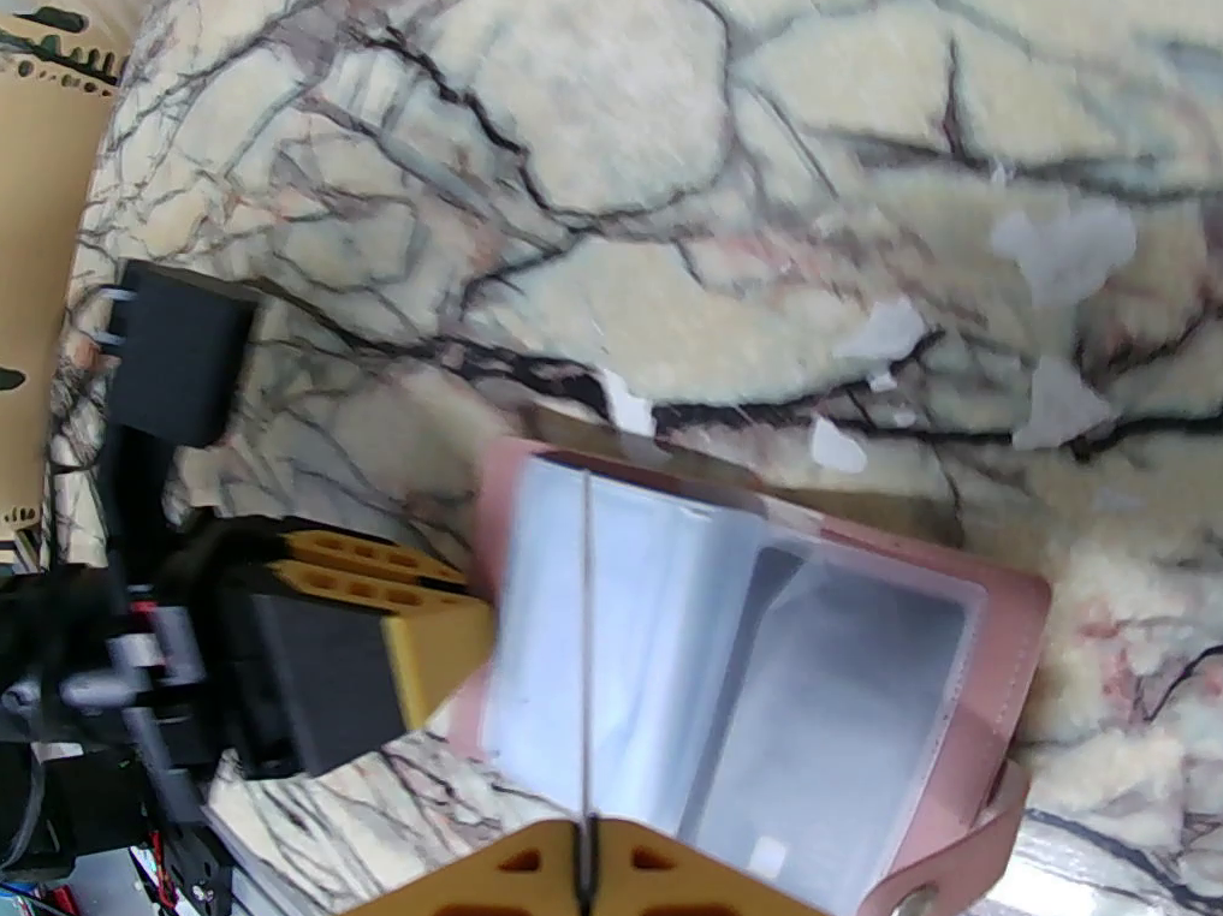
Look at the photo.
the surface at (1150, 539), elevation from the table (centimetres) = 0
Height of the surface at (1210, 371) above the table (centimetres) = 0
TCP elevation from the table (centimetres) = 11
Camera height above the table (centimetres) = 19
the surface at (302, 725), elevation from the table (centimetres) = 7
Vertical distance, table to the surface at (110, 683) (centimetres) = 11
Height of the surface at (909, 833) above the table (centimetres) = 2
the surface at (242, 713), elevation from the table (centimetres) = 7
